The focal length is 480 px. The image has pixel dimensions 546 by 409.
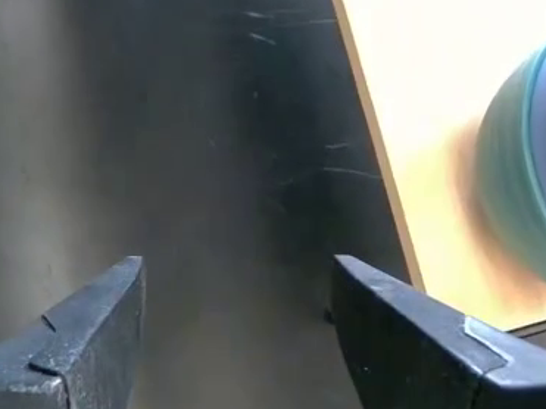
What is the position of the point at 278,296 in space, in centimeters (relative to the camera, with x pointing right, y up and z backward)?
(0.4, -7.6, -40.1)

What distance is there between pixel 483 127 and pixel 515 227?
60 millimetres

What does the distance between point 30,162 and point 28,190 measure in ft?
0.076

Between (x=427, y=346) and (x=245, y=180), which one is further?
(x=245, y=180)

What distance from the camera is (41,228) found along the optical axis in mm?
358

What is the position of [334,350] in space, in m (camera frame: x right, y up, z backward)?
(0.049, -0.121, -0.406)

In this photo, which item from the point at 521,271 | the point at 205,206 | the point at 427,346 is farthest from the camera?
the point at 205,206

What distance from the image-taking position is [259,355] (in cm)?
38.8

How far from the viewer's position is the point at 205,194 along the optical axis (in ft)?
1.309

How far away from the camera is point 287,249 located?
0.410m

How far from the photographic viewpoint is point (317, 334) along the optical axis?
404 millimetres

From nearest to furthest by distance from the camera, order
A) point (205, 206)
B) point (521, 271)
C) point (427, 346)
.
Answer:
point (427, 346) → point (521, 271) → point (205, 206)

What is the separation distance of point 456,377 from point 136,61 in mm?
394

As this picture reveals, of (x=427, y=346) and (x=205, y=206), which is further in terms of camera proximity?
(x=205, y=206)

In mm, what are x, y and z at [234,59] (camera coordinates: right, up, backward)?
(-35, 129, -428)

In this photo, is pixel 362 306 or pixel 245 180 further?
pixel 245 180

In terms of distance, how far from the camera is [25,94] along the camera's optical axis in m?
0.373

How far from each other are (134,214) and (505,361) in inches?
13.58

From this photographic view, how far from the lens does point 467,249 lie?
0.286 m

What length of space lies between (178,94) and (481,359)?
14.83 inches

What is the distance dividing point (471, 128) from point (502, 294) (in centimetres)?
9.7

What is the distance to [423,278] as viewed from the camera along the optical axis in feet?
0.905

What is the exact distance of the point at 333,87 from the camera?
0.449 metres
